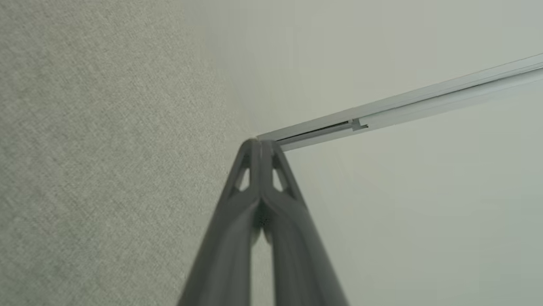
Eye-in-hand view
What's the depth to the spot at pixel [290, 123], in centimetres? 76
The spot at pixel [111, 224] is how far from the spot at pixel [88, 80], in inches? 3
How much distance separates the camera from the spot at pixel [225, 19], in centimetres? 64
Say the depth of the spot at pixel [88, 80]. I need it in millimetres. 188
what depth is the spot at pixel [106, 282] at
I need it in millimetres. 170
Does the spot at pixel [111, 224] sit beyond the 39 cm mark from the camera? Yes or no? No.
